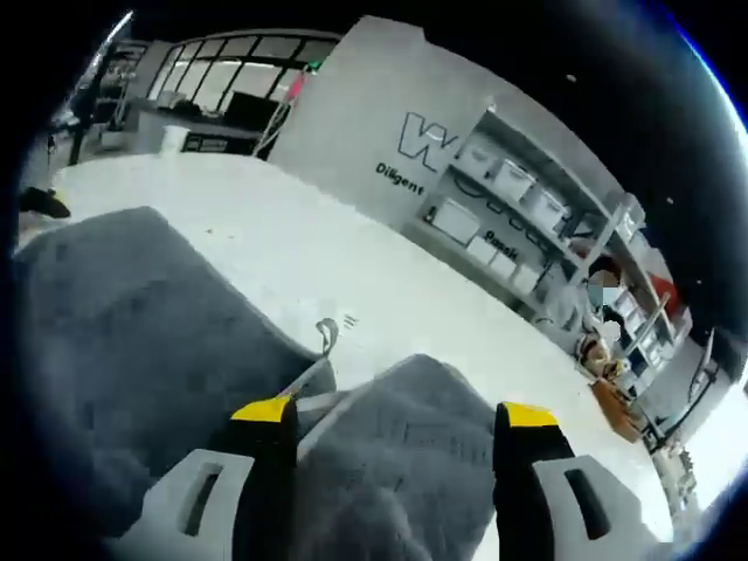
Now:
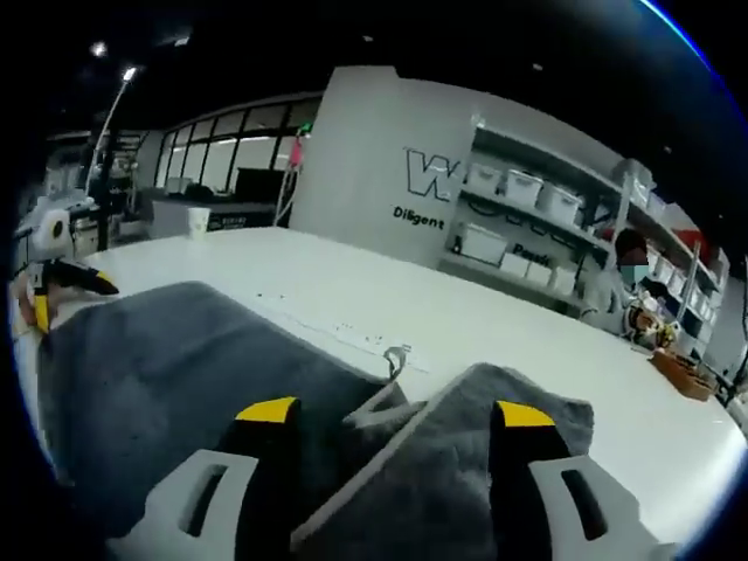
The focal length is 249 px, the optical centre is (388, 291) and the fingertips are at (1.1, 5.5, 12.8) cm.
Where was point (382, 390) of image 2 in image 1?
[312, 368]
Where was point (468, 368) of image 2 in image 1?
[405, 358]
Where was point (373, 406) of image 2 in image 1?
[301, 385]
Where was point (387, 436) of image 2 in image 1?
[309, 425]
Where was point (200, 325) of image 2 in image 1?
[141, 264]
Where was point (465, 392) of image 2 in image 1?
[399, 387]
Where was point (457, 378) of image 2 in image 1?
[392, 367]
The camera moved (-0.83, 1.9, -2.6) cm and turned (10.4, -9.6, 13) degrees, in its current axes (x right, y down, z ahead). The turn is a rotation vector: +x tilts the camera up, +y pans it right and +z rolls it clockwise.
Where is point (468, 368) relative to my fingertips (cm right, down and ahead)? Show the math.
Same point in image 1: (405, 358)
Lens distortion: too large to triangulate
Estimated depth ≈ 27.8 cm
Right of the camera ≈ 9.5 cm
Down from the camera ≈ 9.3 cm
From the fingertips = (right, down, depth) − fingertips = (9.5, 9.3, 27.8) − (1.1, 5.5, 12.8) = (8.4, 3.8, 15.0) cm
Between the fingers? no
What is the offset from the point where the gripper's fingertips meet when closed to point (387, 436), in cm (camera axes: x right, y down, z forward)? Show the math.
Same point in image 1: (309, 425)
Lens distortion: too large to triangulate
Estimated depth ≈ 14.5 cm
Right of the camera ≈ -0.1 cm
Down from the camera ≈ 9.6 cm
From the fingertips = (right, down, depth) − fingertips = (-0.1, 9.6, 14.5) − (1.1, 5.5, 12.8) = (-1.2, 4.1, 1.7) cm
Between the fingers? no
